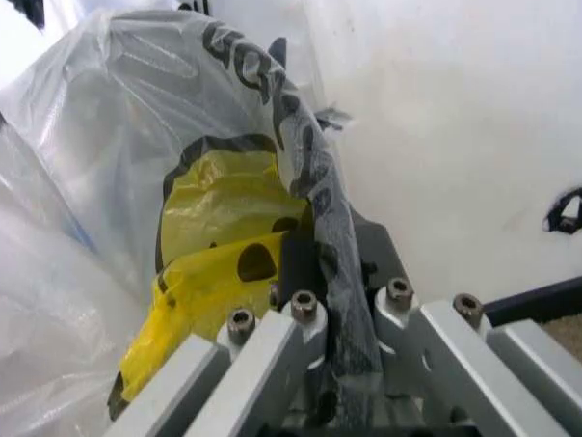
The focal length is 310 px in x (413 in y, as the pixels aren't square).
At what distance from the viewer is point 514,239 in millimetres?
410

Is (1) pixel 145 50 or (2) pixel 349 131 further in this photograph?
(2) pixel 349 131

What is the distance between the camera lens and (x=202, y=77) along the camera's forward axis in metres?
0.126

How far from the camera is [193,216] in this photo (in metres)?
0.132

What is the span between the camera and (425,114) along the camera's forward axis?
1.115 feet

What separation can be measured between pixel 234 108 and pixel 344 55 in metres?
0.225

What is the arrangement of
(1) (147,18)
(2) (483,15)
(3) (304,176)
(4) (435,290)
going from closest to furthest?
(3) (304,176), (1) (147,18), (2) (483,15), (4) (435,290)

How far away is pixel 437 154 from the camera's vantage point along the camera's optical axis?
0.360m

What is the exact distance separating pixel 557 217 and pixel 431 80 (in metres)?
0.232

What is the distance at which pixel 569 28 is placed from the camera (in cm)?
29.9

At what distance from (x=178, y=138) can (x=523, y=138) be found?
38.0 cm

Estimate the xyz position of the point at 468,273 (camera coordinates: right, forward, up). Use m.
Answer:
(0.250, 0.437, -0.058)

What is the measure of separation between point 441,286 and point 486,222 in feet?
0.305

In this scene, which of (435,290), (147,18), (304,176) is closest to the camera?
(304,176)

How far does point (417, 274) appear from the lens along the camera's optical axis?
440 millimetres

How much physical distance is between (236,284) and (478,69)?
32.1 cm

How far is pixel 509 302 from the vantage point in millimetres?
453

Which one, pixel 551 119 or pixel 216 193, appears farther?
pixel 551 119

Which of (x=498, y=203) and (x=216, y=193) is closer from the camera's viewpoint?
(x=216, y=193)

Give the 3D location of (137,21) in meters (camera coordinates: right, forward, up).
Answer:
(-0.063, 0.128, 0.061)

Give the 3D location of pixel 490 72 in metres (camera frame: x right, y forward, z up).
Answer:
(0.207, 0.319, 0.113)

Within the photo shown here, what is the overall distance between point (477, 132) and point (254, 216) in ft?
1.051

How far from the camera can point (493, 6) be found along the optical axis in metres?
0.292
